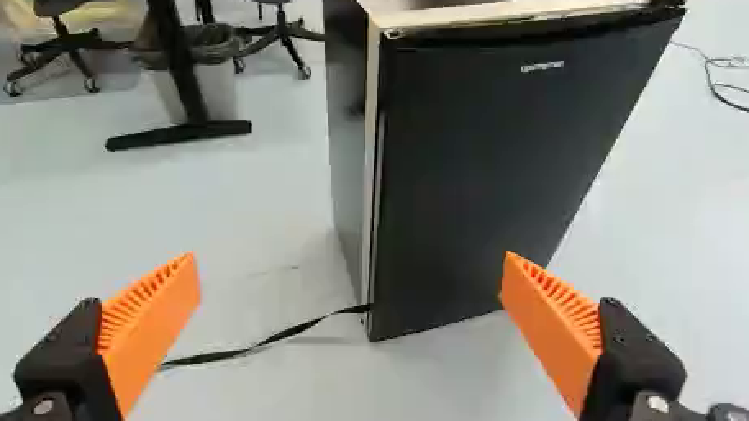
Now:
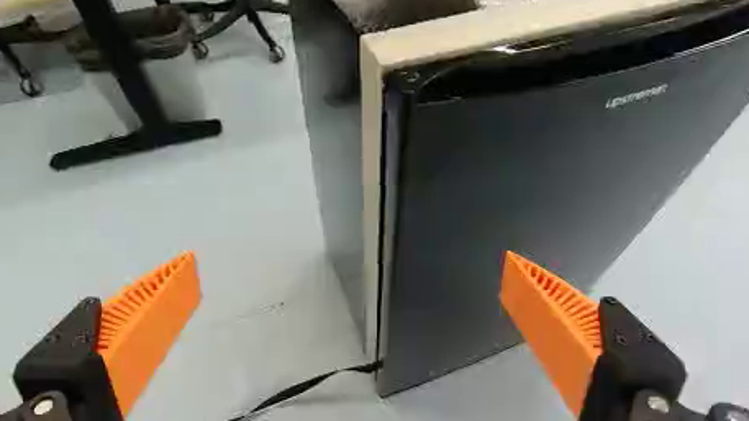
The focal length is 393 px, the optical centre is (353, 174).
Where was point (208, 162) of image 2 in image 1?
[239, 155]
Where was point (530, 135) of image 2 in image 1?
[474, 85]
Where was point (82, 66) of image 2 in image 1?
[144, 65]
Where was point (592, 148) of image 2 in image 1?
[522, 105]
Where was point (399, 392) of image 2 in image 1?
[388, 338]
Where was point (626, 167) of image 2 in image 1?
[554, 130]
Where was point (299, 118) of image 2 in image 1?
[321, 125]
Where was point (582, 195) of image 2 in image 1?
[523, 148]
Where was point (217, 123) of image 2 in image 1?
[248, 124]
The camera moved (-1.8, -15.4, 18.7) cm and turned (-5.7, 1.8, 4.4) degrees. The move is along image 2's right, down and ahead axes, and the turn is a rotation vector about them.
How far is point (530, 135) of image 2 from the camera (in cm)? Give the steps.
In image 1: (474, 85)
Lens distortion: small
Without the rotation = (474, 85) rotated by (5.7, -1.8, -4.4) degrees = (455, 35)
Parallax in y = 35 − 135 = -100 px
Pixels from centre = 35 − 174 = -139 px
Depth = (focal length × move down − pixels from centre × move ahead) ÷ parallax = (393 × (-15.4) − (-139) × 18.7) ÷ (-100) = (-6052.2 − (-2599.3)) ÷ (-100) = -3452.9 ÷ (-100) = 34.5 cm
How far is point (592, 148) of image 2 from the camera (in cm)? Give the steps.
In image 1: (522, 105)
Lens distortion: small
Without the rotation = (522, 105) rotated by (5.7, -1.8, -4.4) degrees = (504, 52)
Parallax in y = 52 − 148 = -96 px
Pixels from centre = 52 − 174 = -122 px
Depth = (focal length × move down − pixels from centre × move ahead) ÷ parallax = (393 × (-15.4) − (-122) × 18.7) ÷ (-96) = (-6052.2 − (-2281.4)) ÷ (-96) = -3770.8 ÷ (-96) = 39.3 cm
